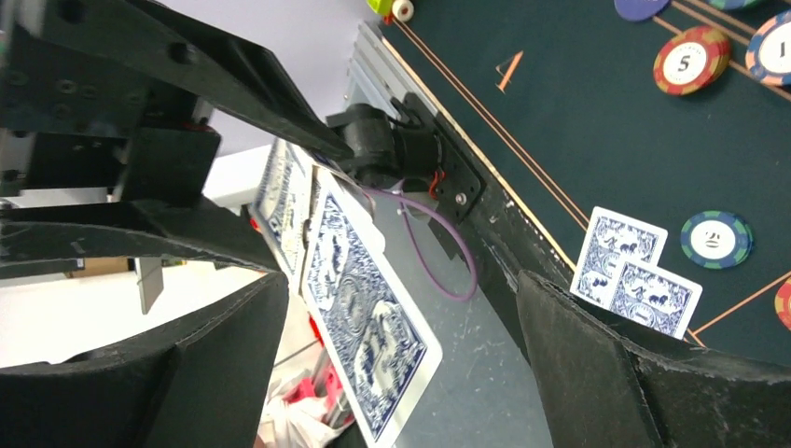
<question>What sign is the playing card at [655, 296]'s horizontal offset from centre if rightward counts as positive, negative or positive?</question>
<answer>Positive.</answer>
<question>To crop away whatever lies beyond the playing card at [655, 296], on the side opposite the foremost card at [382, 344], which edge of the image would you trim, right or left?</question>
<answer>Right.</answer>
<question>If a cord tied at the lens exactly reached the foremost card at [382, 344], would it be too short for the playing card at [655, 296]?</question>
<answer>Yes.</answer>
<question>Which of the foremost card at [382, 344] or the playing card at [655, 296] would a ball rolled straight from the camera at constant speed take longer to hit, if aimed at each in turn?</question>
<answer>The playing card.</answer>
